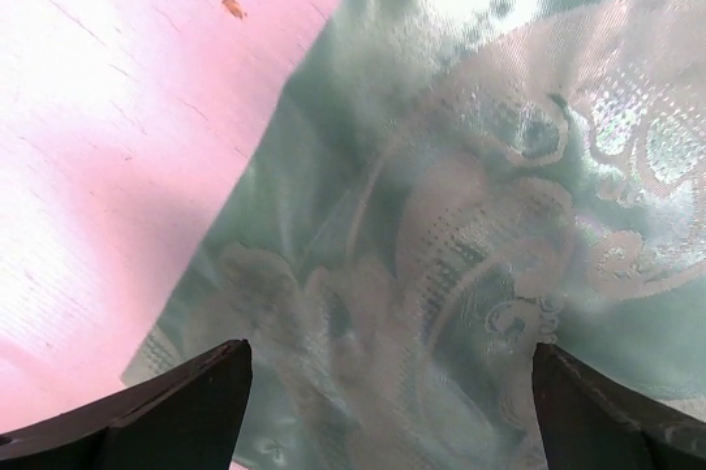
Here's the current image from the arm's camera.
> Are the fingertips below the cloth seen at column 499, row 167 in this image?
yes
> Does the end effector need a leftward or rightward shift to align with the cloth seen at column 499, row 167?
right
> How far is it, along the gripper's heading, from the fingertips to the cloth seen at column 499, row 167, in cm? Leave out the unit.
2.6
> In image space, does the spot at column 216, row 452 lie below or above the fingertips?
below
